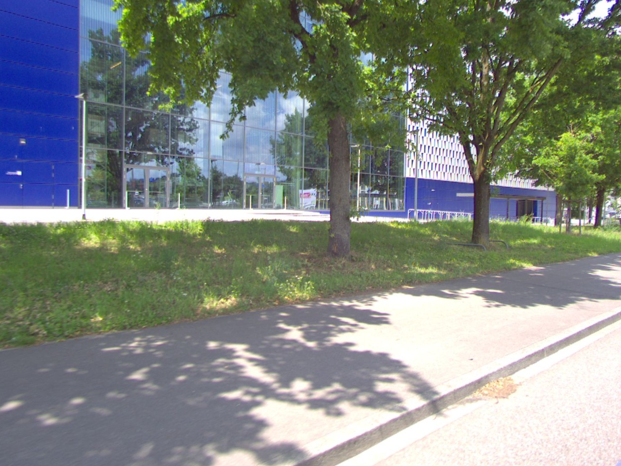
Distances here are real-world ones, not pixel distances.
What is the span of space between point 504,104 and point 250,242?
1307 centimetres

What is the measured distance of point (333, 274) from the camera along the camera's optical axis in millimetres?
9215

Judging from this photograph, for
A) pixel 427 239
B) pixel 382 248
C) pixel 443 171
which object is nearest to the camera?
pixel 382 248

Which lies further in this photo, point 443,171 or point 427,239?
point 443,171

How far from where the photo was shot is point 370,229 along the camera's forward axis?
1750 cm

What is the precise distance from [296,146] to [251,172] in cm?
1837

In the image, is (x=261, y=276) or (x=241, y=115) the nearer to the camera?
(x=261, y=276)

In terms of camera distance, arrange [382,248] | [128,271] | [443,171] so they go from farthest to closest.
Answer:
[443,171], [382,248], [128,271]

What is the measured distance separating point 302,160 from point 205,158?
814 cm

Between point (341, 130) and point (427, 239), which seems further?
point (427, 239)

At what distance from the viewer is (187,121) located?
40912 mm

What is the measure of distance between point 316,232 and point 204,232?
4.14m

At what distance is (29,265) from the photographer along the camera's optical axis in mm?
7476

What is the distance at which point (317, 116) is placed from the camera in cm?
839

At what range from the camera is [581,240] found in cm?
1977

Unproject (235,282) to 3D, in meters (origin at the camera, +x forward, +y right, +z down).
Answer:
(7.63, -1.26, 0.78)

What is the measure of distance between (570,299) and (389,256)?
4966 mm

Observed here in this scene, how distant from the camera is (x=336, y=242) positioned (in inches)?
441

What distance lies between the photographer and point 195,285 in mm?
7111

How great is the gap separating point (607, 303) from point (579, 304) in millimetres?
555

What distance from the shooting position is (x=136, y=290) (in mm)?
6590

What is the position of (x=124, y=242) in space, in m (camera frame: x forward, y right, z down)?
(10.34, -4.31, 0.21)

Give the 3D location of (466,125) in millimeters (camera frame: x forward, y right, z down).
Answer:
(18460, 6146, -4087)
